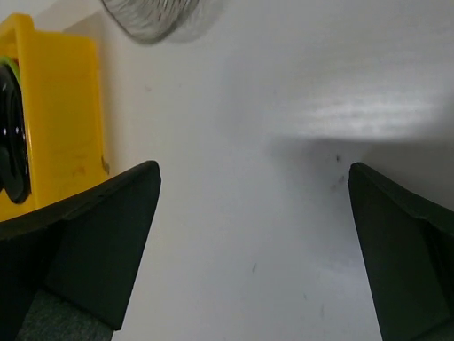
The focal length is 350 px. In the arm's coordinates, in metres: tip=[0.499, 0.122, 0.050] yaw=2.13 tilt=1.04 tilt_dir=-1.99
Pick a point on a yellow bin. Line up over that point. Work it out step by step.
Yellow bin: pixel (57, 61)
Going straight down, the gripper lands at: (298, 161)
Gap right in the picture ≈ -0.225 m
Gap up in the picture ≈ 0.062 m
Picture right, in the arm's axes = (cos(yaw), sin(yaw)) = (cos(2.13), sin(2.13)) = (-0.531, 0.848)
Picture up, in the arm's axes = (-sin(yaw), cos(yaw)) = (-0.848, -0.531)
Move = gap right * picture right + gap up * picture up = -0.225 * (-0.531, 0.848) + 0.062 * (-0.848, -0.531) = (0.067, -0.224) m
New position = tip + move = (0.499, 0.122) + (0.067, -0.224) = (0.566, -0.102) m
Length of the move = sqrt(0.067^2 + (-0.224)^2) = 0.234 m
Already lined up (within 0.02 m)? 0.234 >= 0.02, so no
